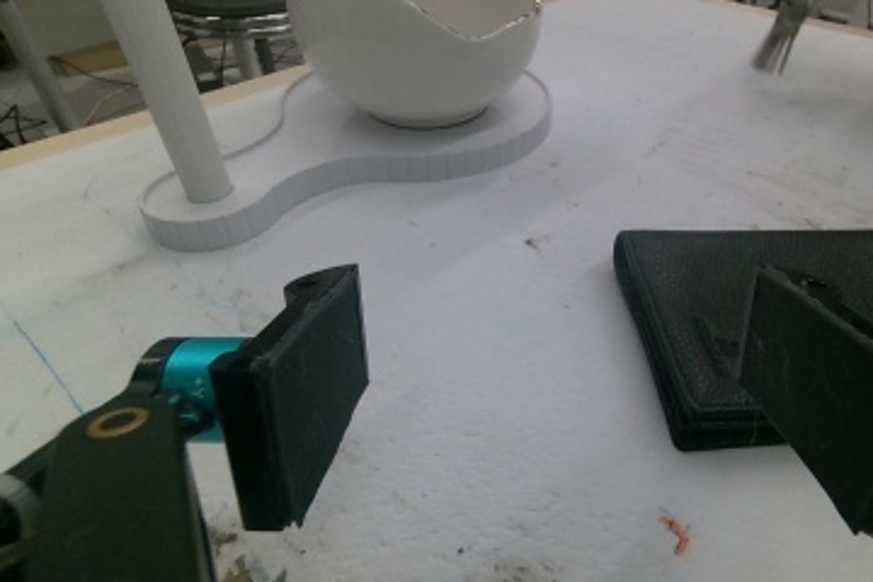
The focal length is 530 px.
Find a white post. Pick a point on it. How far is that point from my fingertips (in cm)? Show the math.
Where the fingertips would meet: at (551, 326), depth ≈ 11.4 cm
White post: at (187, 151), depth ≈ 22.6 cm
Ahead = object depth − fingertip depth = 22.6 − 11.4 = 11.2 cm
Right of the fingertips ≈ -14.7 cm
Down from the fingertips ≈ -6.8 cm
Total distance = √(ahead² + right² + down²) = √(11.2² + (-14.7)² + (-6.8)²) = 19.7 cm
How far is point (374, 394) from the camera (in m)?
0.18
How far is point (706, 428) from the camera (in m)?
0.16
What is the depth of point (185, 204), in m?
0.24
